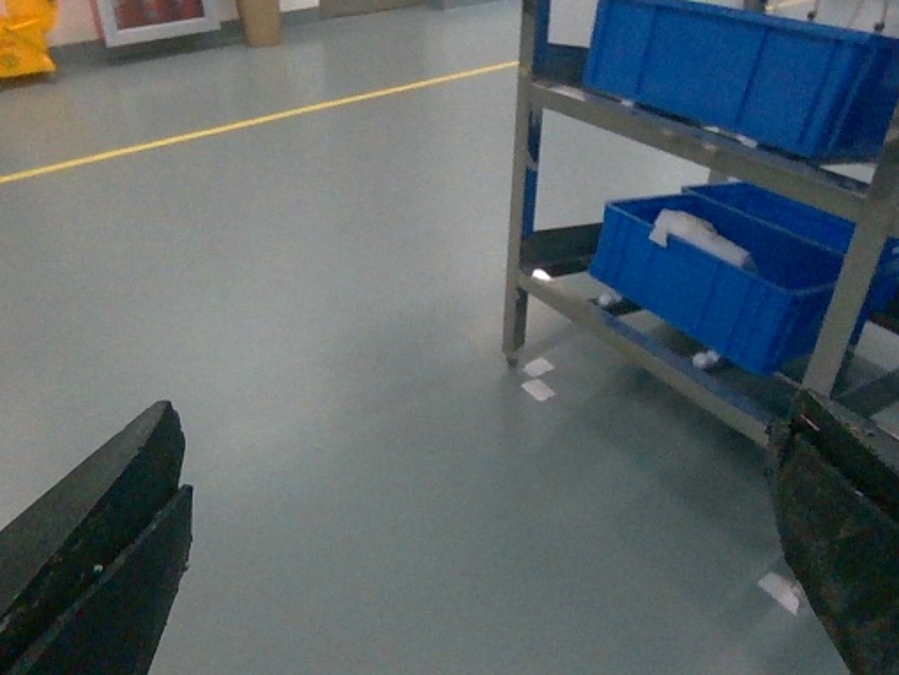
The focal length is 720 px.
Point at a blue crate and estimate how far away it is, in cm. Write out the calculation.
Pixel: (811, 91)
Endpoints: (733, 131), (755, 12)
Span in pixels = √((755 − 733)² + (131 − 12)²) = 121 px
Physical span ≈ 16.7 cm
Depth = focal length × physical span / span in pixels = 720 × 16.7 / 121 = 99.4 cm
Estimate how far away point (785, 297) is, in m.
1.16
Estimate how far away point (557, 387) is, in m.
1.60
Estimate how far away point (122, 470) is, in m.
0.08
